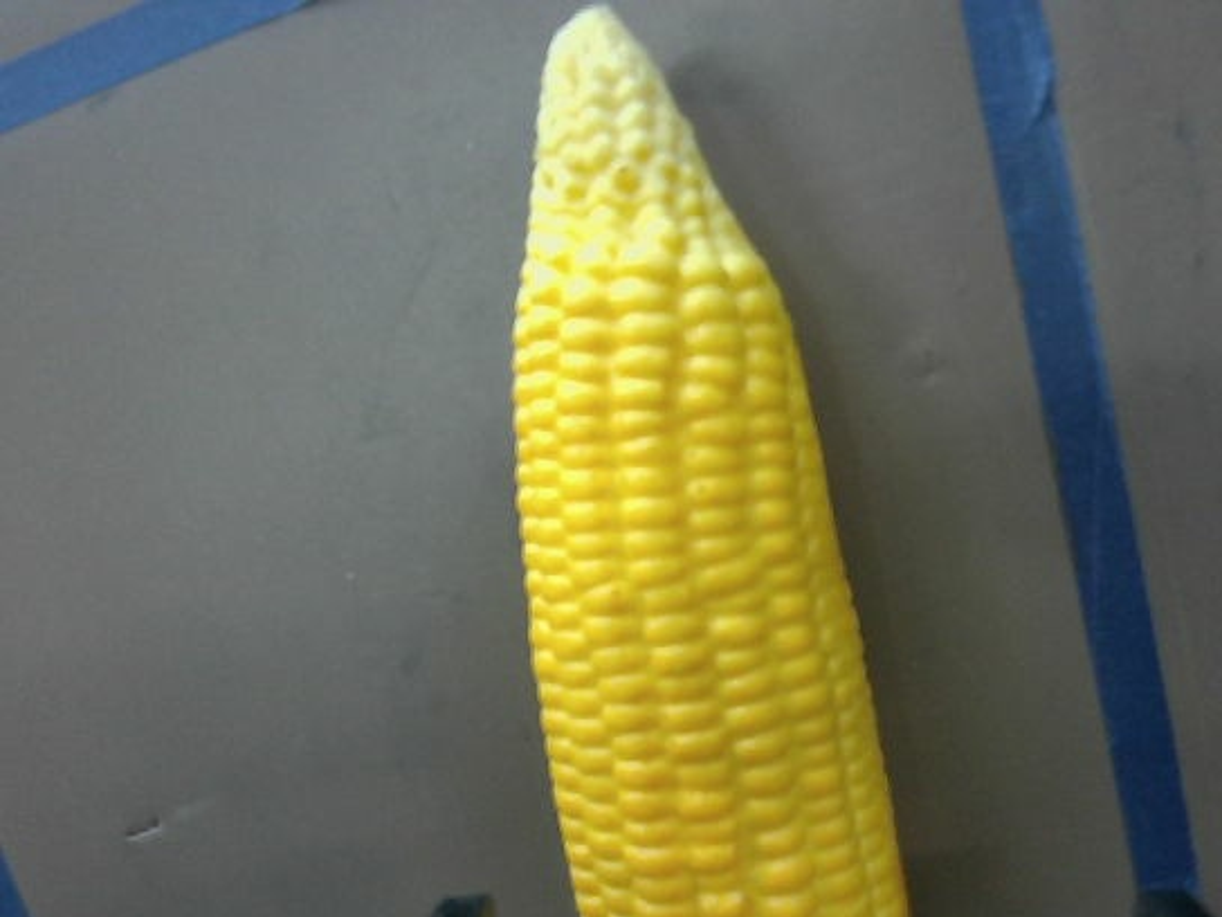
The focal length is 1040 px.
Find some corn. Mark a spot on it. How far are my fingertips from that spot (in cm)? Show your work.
Where the fingertips would meet: at (805, 916), depth ≈ 16.0 cm
Corn: at (715, 765), depth ≈ 13.1 cm
Ahead = object depth - fingertip depth = 13.1 - 16.0 = -2.9 cm
Right of the fingertips ≈ -1.3 cm
Down from the fingertips ≈ -3.0 cm
Distance = √(ahead² + right² + down²) = √((-2.9)² + (-1.3)² + (-3.0)²) = 4.4 cm
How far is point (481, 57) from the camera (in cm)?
16.2
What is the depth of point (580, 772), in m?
0.14
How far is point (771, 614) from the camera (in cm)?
13.2
